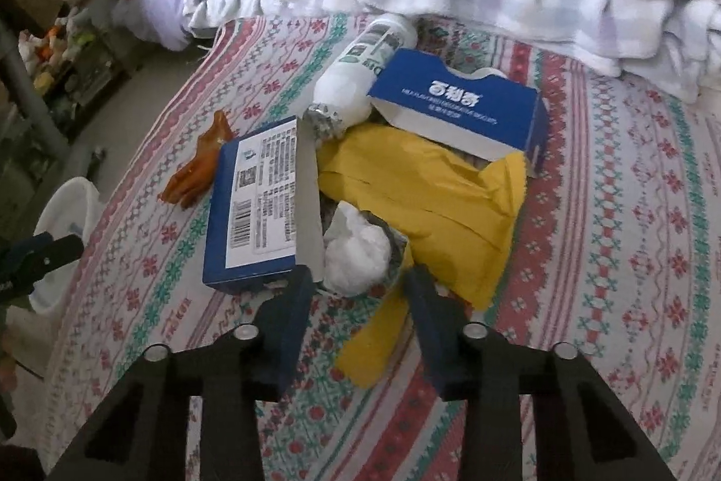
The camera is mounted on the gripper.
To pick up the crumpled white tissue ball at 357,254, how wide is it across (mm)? 32
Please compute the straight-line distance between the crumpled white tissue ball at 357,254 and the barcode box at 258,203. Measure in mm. 55
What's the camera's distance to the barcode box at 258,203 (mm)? 144
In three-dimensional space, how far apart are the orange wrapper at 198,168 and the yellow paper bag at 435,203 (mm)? 152
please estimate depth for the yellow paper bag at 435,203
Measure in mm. 137
